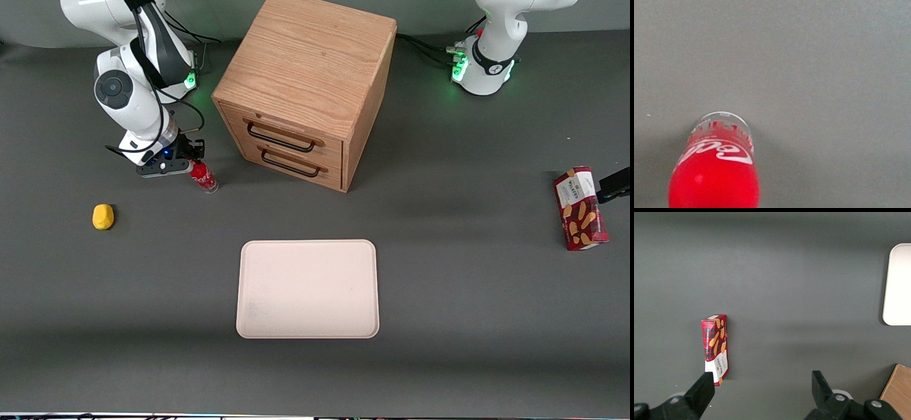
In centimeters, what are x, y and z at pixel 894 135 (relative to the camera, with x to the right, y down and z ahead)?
(10.5, 2.8, 32.1)

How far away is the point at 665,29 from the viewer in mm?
280

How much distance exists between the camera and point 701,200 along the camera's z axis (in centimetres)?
15.3

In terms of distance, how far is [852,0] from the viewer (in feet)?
0.961

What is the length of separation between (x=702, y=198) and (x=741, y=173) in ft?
0.088

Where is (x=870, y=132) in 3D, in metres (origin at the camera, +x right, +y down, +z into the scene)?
(0.084, 0.025, 0.318)

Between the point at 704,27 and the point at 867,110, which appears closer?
the point at 704,27

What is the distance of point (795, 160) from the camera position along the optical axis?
0.316 meters

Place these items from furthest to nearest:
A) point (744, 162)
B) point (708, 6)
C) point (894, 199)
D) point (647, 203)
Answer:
point (894, 199) > point (647, 203) > point (708, 6) > point (744, 162)

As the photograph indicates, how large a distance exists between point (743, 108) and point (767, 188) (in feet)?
0.256

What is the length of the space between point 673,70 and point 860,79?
158 millimetres

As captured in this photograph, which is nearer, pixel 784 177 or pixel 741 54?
pixel 741 54

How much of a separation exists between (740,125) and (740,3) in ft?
0.322

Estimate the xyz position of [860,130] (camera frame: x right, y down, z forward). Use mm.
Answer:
(75, 24, 316)

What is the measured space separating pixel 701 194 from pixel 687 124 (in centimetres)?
15.1

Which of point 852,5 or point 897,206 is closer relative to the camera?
point 852,5

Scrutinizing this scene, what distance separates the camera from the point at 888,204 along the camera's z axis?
0.335m

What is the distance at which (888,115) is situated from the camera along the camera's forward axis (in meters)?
0.316

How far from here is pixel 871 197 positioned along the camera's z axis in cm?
33.1

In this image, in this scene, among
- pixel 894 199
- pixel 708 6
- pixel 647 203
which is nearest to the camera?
pixel 708 6

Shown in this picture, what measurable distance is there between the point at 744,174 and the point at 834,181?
6.65 inches

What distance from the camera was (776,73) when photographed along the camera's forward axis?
29.8cm

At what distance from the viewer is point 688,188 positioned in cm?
15.9
